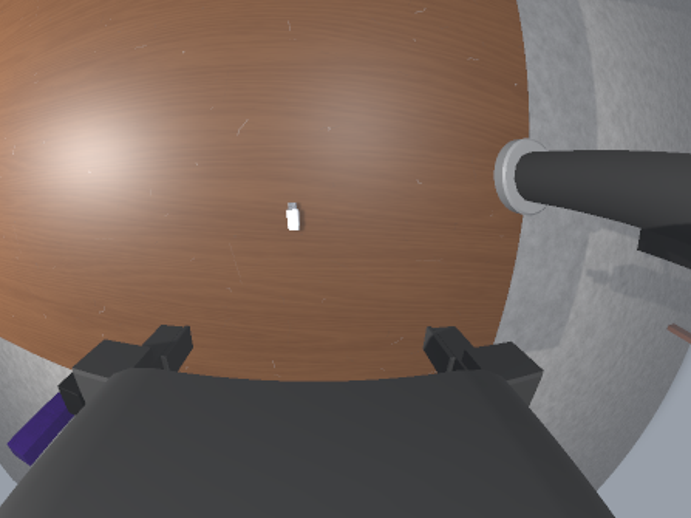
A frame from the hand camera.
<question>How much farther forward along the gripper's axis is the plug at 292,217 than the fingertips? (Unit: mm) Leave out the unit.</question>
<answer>199</answer>
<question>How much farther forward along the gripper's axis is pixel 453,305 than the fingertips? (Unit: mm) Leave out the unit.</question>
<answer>203</answer>
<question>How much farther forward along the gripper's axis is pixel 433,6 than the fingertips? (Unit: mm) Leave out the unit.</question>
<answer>199</answer>
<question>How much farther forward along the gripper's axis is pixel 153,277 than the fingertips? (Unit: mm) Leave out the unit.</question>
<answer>208</answer>
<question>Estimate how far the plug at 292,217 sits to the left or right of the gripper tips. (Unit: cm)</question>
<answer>left 1.6</answer>
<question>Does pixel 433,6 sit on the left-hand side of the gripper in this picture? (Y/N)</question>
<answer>N</answer>
